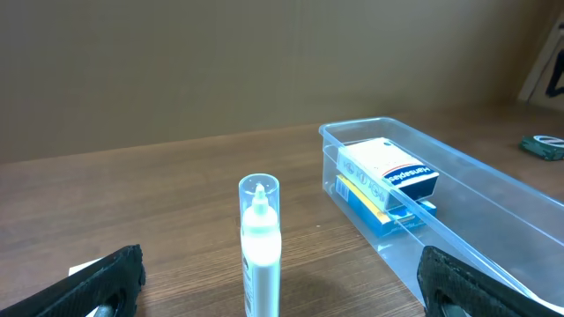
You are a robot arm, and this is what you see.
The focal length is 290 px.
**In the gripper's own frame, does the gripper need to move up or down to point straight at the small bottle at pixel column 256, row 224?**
The gripper should go down.

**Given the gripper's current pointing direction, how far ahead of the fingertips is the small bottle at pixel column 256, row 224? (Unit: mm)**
Something like 70 mm.

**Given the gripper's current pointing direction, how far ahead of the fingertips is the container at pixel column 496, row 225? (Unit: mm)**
Something like 179 mm.

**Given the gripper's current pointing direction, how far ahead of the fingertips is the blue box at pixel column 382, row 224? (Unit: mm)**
Something like 175 mm.

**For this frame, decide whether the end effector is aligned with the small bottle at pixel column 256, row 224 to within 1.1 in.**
no

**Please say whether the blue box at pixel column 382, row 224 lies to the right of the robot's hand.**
yes

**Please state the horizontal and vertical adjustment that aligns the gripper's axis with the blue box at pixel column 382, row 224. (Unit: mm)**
In the gripper frame, pointing the fingers straight at the blue box at pixel column 382, row 224 calls for a shift of 108 mm right and 127 mm down.

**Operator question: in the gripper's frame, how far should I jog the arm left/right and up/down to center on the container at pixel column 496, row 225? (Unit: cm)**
It's 23.7 cm right and 13.2 cm down in the gripper's frame.

